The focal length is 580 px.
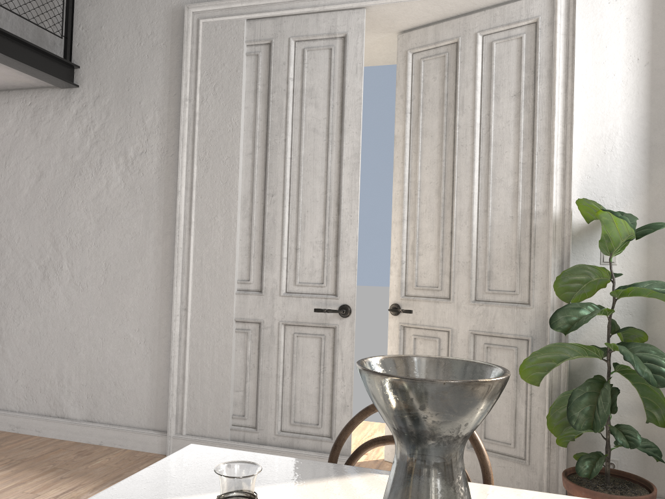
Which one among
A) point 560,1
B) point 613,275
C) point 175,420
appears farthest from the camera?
point 175,420

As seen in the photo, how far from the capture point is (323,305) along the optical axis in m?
3.49

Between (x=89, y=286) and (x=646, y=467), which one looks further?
(x=89, y=286)

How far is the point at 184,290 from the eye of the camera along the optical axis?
3742 millimetres

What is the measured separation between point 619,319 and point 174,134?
290 centimetres

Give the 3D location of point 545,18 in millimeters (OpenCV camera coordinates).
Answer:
(1177, -1302, 3179)

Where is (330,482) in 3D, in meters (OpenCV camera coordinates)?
(0.00, 0.49, 1.23)

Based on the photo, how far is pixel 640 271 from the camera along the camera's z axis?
9.74 feet

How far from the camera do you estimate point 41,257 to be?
409 cm

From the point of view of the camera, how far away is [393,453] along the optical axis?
370cm

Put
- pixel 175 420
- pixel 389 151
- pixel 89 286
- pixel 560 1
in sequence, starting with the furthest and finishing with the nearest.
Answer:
pixel 389 151
pixel 89 286
pixel 175 420
pixel 560 1

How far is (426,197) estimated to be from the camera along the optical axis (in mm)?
3645

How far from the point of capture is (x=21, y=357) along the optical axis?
4118 millimetres

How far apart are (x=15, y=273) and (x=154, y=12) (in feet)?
6.87

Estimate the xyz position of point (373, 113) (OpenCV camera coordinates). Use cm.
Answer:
(307, -1051, 4294)

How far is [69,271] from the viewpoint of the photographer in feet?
13.2

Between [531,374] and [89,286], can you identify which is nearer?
[531,374]

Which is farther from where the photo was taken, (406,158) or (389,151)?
(389,151)

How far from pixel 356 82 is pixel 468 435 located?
3.28 meters

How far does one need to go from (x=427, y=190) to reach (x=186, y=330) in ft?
5.86

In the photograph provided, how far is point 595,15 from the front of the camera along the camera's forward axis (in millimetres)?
3077

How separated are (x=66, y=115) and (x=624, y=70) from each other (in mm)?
3573

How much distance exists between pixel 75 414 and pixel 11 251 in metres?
1.27
